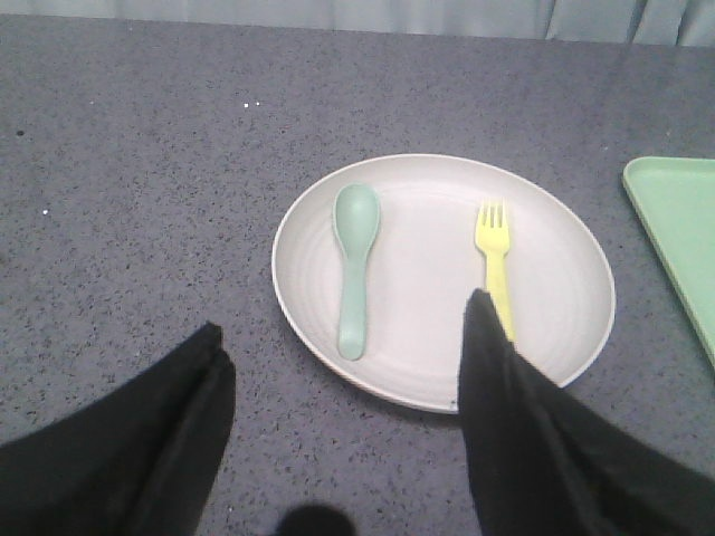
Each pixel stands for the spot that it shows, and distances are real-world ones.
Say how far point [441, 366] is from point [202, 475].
Approximately 10.2 inches.
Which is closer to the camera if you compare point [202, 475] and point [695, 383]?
Point [202, 475].
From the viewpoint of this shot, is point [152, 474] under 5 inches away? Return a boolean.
True
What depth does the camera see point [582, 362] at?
Approximately 12.4 inches.
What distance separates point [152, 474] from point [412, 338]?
Approximately 11.2 inches.
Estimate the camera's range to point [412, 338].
Approximately 14.0 inches.
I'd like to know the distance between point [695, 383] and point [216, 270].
Approximately 12.6 inches.
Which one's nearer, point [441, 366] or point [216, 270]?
Point [441, 366].
